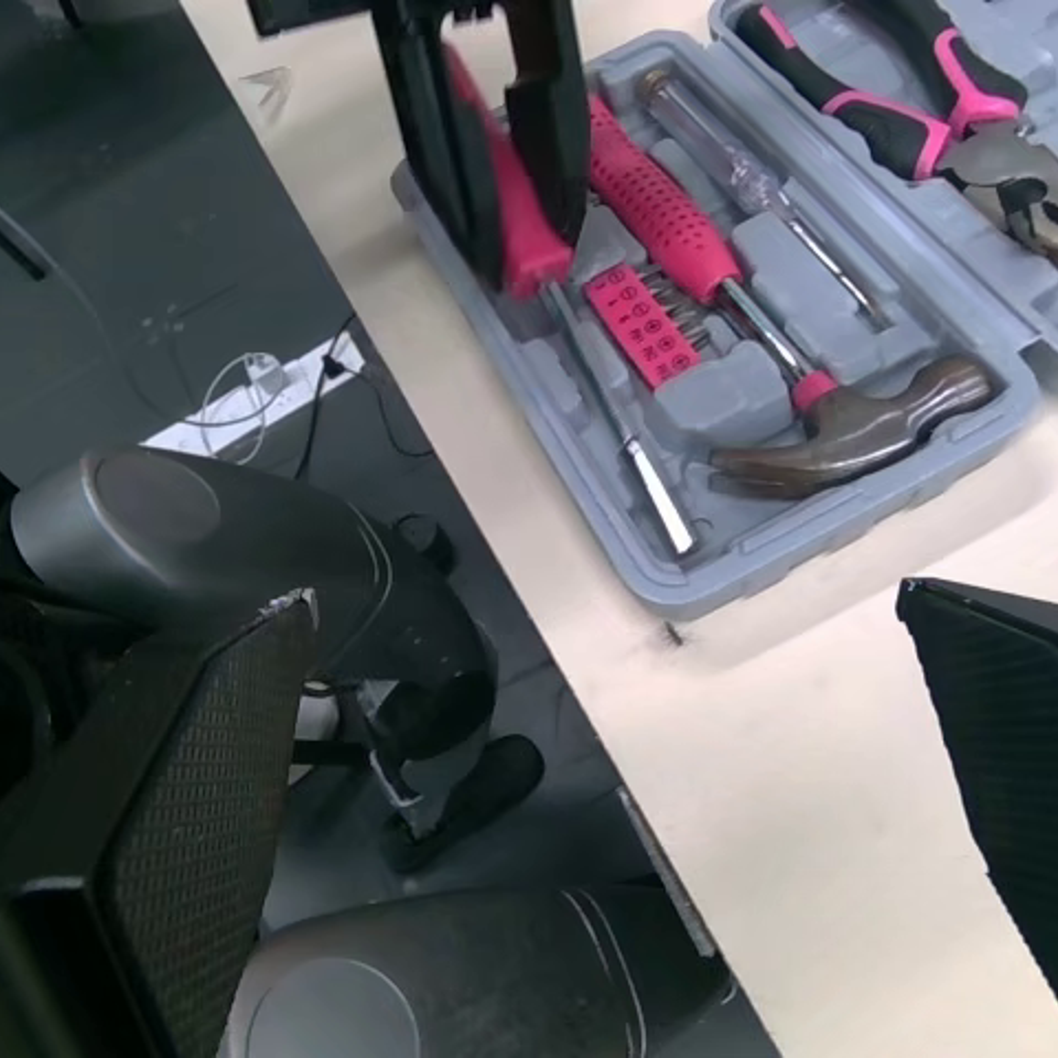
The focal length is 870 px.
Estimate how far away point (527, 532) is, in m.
0.26
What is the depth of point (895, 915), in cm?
20.0
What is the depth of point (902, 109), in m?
0.27
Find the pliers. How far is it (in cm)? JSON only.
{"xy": [1012, 177], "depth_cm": 25.2}
